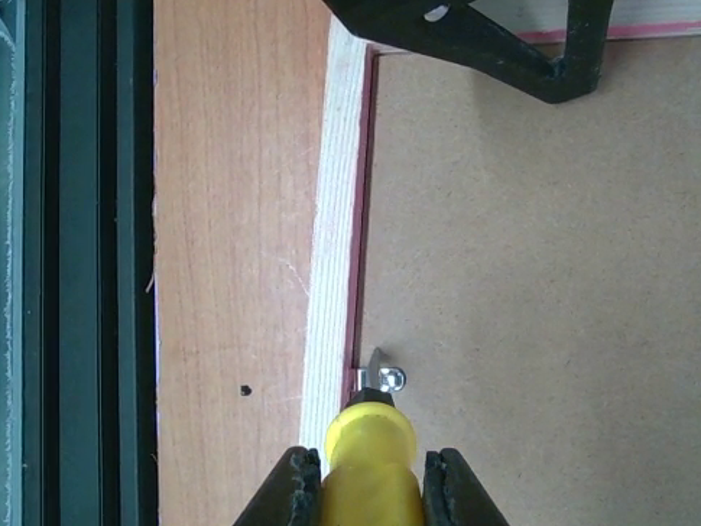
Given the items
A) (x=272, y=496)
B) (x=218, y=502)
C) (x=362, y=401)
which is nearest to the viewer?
(x=272, y=496)

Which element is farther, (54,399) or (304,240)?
(54,399)

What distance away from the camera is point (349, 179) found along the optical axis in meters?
0.193

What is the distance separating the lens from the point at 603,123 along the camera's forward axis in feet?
0.576

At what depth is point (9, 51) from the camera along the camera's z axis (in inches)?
10.22

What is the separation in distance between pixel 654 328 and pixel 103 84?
9.12 inches

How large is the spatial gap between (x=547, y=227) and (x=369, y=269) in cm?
6.0

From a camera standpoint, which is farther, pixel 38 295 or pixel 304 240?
pixel 38 295

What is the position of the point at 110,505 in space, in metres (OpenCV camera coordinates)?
(-0.096, 0.097, 0.223)

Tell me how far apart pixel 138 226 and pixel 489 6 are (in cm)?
15.6

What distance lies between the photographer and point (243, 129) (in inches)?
8.79

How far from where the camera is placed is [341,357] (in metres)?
0.191

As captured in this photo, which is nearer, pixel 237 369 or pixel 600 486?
pixel 600 486

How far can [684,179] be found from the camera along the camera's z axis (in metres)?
0.167

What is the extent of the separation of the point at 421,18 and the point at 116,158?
0.156 m

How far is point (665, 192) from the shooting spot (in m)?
0.168

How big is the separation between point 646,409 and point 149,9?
0.244 metres

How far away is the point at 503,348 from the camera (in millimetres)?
178

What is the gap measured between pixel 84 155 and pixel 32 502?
14.7cm

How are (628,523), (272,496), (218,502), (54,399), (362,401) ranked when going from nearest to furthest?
(272,496) → (362,401) → (628,523) → (218,502) → (54,399)

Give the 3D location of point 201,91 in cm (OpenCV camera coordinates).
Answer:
(-6.0, -6.9, 23.1)

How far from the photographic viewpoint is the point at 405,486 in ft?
0.248

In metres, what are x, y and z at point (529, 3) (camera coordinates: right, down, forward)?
(0.057, -0.082, 0.178)
